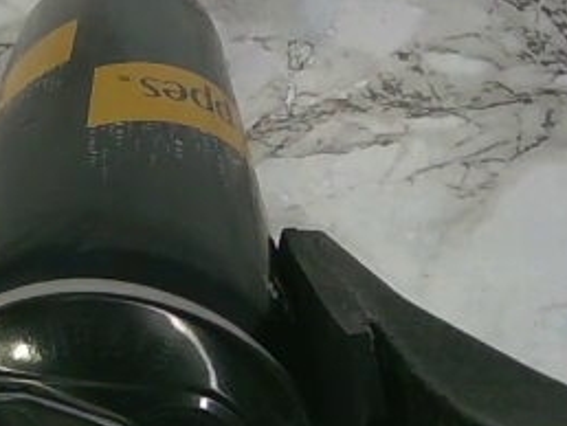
In this picture, how far from the camera is the spot at pixel (x=64, y=7) (inches)?
=> 7.3 in
Tell me the depth offset from the spot at pixel (x=148, y=275) to the spot at pixel (x=537, y=203). Give it in inches.
=> 6.8 in
Estimate the real-world distance between the spot at pixel (x=148, y=275) and the yellow label at (x=165, y=104). Give it in inches.
=> 1.9 in
Along the viewing direction, how far away is the spot at pixel (x=519, y=413) (inches)?
=> 3.0 in
How much distance separates the camera from the spot at pixel (x=396, y=31) (inches)?
=> 9.7 in
From the camera, how far is the yellow label at (x=165, y=104) (inches)?
=> 5.6 in
the camera and the spot at pixel (x=29, y=71) less than 8.7 in apart?
=> Yes
